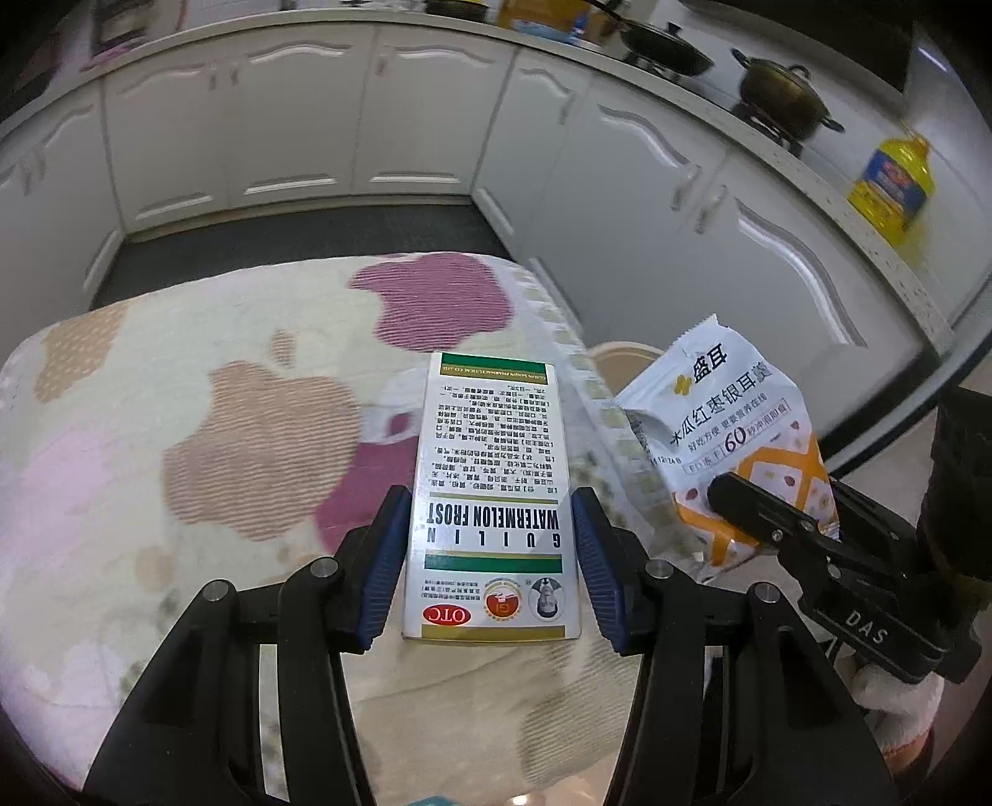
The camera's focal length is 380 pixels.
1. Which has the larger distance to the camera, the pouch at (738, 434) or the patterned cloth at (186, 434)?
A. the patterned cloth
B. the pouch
A. the patterned cloth
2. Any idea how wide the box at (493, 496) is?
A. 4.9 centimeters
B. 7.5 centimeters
A. 4.9 centimeters
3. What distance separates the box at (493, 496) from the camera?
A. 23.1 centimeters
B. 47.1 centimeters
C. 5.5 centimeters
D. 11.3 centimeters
D. 11.3 centimeters
